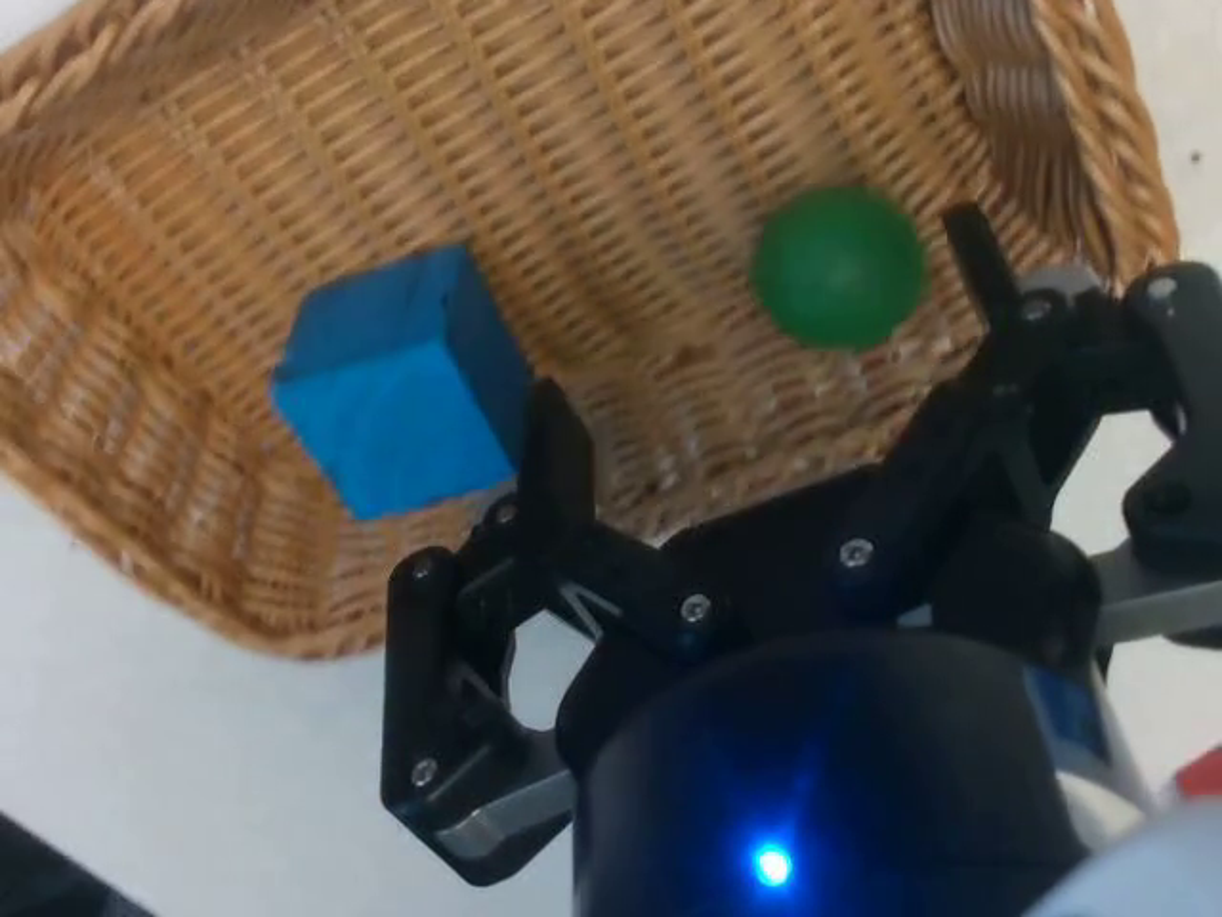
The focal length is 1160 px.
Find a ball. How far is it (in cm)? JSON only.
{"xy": [837, 264], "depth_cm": 29.3}
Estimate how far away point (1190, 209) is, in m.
0.32
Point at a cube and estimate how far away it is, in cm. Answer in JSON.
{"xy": [400, 381], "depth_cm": 29.1}
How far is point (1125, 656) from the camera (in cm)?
43.6
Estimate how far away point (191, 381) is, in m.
0.36
